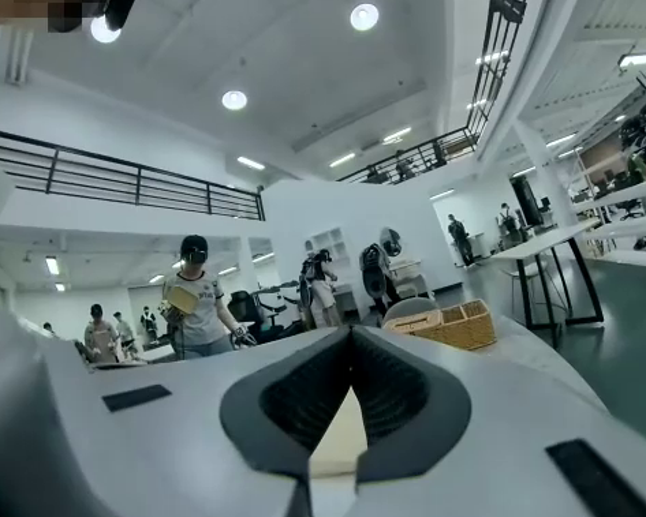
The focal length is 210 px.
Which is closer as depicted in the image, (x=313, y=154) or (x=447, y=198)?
(x=447, y=198)

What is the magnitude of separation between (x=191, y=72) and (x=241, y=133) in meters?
2.21

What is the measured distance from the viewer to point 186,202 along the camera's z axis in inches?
148.31

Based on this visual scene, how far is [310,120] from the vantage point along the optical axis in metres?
6.02

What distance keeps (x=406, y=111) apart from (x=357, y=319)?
7372 mm

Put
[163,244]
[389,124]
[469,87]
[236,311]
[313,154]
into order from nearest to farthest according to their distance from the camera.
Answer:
[236,311]
[163,244]
[469,87]
[389,124]
[313,154]

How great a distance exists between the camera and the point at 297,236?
4.88 metres

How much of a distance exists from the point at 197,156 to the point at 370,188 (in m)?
4.21

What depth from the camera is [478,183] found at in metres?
4.82

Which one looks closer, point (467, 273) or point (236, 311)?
point (236, 311)

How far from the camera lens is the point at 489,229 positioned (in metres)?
4.78

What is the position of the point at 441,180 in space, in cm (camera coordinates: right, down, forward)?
(315.5, -203.6, 464.6)

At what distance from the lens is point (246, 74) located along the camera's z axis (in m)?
3.79

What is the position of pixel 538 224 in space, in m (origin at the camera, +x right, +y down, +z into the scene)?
(8.132, -0.999, 5.235)

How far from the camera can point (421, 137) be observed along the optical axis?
7.34m

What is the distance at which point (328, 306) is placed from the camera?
327.8 cm

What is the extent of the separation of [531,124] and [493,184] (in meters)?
3.40

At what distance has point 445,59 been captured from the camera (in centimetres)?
293.8

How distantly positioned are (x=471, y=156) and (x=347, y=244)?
416.1 cm

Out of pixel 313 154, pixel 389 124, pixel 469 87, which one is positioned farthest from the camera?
pixel 313 154

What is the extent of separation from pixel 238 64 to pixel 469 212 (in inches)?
290.58

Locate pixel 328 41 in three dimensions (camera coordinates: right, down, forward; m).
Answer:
(-0.077, -4.991, 3.243)

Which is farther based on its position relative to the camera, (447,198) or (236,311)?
(447,198)
